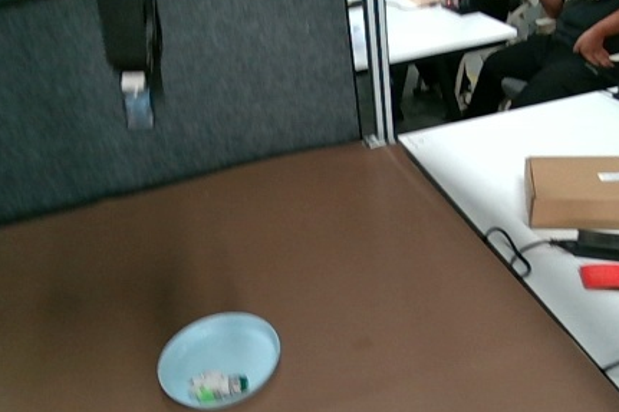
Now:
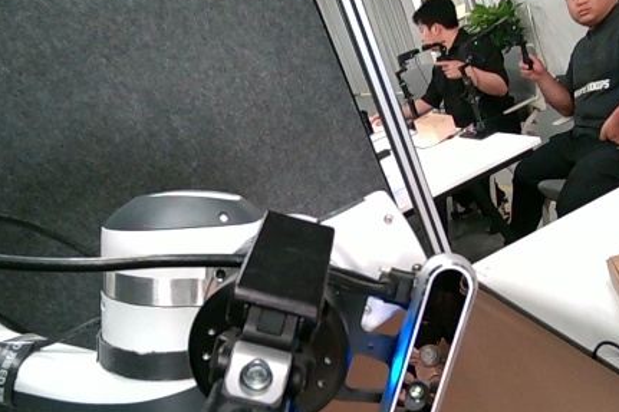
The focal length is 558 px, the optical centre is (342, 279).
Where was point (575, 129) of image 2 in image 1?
[554, 34]
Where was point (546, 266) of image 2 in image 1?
[474, 152]
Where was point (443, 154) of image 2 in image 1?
[419, 20]
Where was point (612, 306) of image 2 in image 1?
[516, 200]
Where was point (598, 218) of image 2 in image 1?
[536, 122]
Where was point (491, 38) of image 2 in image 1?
out of view
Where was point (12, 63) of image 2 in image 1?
out of view
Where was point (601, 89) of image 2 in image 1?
out of view
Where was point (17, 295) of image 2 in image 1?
out of view
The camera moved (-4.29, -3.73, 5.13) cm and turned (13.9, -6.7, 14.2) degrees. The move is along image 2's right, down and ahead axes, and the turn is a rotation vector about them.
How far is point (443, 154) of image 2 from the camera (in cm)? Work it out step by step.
Match in image 1: (419, 20)
Lens distortion: small
Corrected for the turn = (419, 20) rotated by (-13.9, 6.7, -14.2) degrees = (431, 149)
Shift in x = 431 − 443 = -12 px
Pixels from centre = 431 − 342 = 89 px
Depth = (focal length × move right − pixels from centre × move ahead) ÷ shift = (558 × (-4.29) − 89 × 5.13) ÷ (-12) = (-2393.82 − 456.57) ÷ (-12) = -2850.39 ÷ (-12) = 237.5 cm
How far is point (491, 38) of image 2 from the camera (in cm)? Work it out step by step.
Match in image 1: out of view, so can't triangulate
Estimated depth ≈ 277.1 cm
